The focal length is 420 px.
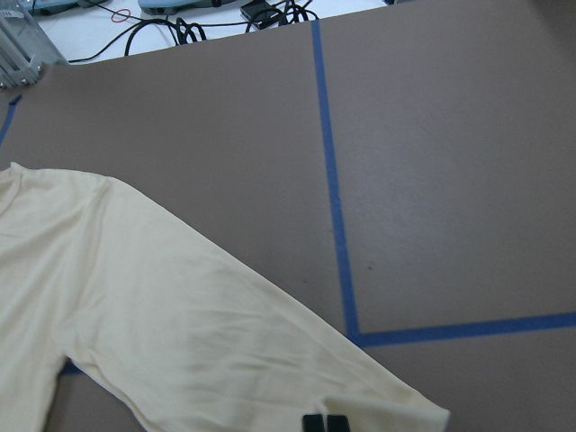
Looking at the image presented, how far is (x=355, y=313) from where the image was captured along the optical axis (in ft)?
1.059

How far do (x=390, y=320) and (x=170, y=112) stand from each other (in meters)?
0.336

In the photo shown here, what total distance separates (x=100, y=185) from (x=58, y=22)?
0.607m

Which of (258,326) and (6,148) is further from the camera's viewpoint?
(6,148)

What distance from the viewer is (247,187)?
1.329 feet

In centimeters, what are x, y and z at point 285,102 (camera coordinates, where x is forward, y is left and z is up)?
(45.7, 0.4, 12.4)

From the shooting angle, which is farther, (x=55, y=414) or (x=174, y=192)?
(x=174, y=192)

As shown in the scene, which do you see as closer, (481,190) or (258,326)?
(258,326)

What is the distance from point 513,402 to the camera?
27.4 cm

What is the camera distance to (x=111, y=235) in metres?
0.403

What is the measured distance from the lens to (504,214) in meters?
0.344

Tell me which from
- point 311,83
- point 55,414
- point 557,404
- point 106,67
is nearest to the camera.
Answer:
point 557,404

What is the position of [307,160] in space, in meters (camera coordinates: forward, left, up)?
(0.409, -0.018, 0.053)

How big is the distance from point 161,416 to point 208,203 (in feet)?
0.612

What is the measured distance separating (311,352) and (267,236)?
10.9cm

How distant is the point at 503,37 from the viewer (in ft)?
1.479

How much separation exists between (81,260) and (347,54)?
359mm

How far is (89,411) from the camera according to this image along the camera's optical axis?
1.044ft

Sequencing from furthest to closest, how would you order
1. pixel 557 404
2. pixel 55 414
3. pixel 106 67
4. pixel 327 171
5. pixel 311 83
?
pixel 106 67, pixel 311 83, pixel 327 171, pixel 55 414, pixel 557 404

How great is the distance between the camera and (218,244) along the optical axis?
377 mm

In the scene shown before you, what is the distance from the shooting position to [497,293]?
0.312 meters

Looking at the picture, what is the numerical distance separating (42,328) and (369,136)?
1.136 feet

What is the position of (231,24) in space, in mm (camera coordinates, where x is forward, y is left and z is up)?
(732, 101, 334)
